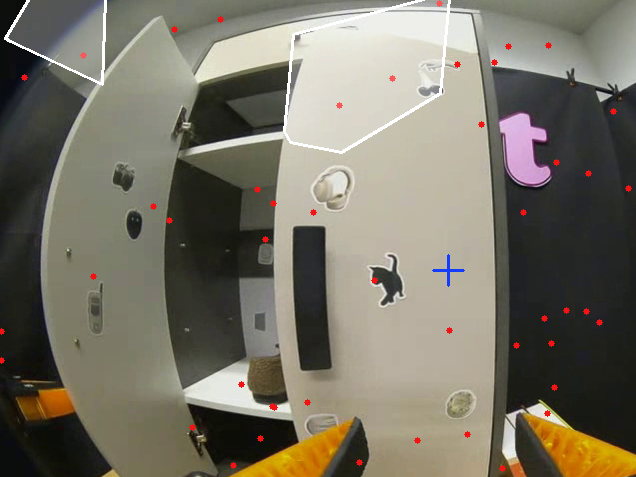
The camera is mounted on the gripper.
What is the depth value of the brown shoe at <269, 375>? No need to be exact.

471 mm.

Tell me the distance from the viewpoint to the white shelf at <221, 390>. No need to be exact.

528 mm.

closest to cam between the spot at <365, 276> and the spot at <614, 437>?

The spot at <365, 276>.

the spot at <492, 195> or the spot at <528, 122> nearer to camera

The spot at <492, 195>.

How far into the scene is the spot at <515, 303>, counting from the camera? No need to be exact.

766 mm.

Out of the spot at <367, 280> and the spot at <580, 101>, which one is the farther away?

The spot at <580, 101>.

